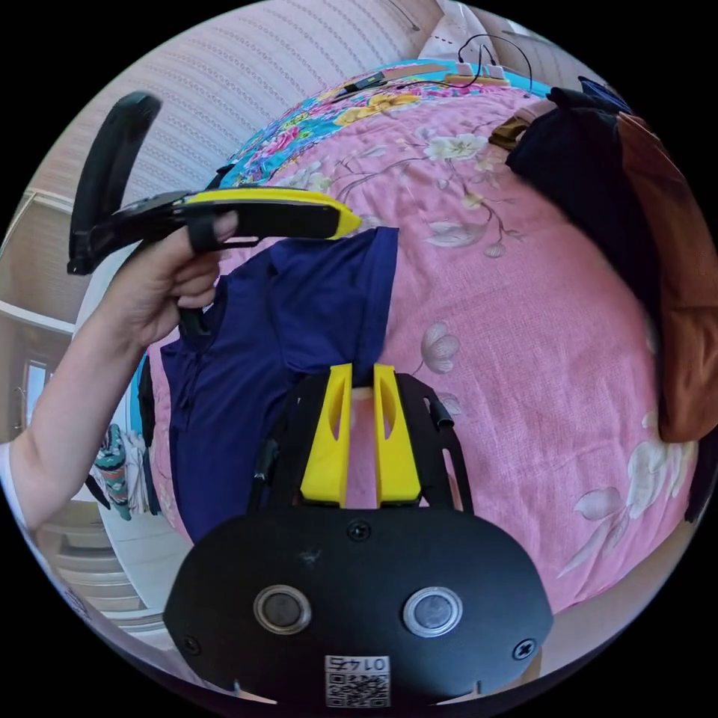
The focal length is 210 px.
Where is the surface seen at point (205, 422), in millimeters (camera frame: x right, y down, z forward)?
(-263, 97, 292)

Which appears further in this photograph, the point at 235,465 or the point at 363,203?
the point at 235,465

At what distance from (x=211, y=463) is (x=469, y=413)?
370 mm

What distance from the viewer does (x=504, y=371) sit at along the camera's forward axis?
12.6cm

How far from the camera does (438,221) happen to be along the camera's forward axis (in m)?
0.17

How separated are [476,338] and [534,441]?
3.37 inches

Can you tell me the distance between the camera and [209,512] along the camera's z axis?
0.863ft

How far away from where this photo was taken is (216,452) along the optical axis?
266 mm

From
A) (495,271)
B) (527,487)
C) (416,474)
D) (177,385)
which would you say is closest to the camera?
(416,474)

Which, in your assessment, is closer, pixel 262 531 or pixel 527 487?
pixel 262 531

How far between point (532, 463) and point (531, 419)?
3.2 centimetres

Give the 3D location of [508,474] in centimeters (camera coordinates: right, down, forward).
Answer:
(10.3, 7.5, 11.2)

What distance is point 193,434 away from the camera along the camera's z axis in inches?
12.02

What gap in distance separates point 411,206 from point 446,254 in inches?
3.04

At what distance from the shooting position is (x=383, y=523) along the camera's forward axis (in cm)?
4.5

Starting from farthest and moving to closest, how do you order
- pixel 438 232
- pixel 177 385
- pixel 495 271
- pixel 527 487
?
pixel 177 385 → pixel 438 232 → pixel 495 271 → pixel 527 487

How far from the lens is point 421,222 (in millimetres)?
174

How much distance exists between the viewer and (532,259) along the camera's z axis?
124 millimetres

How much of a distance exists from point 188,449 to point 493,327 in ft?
1.64

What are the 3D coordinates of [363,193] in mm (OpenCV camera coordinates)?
(5, -210, 205)

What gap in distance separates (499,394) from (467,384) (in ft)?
0.08

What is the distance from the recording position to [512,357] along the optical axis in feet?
0.41
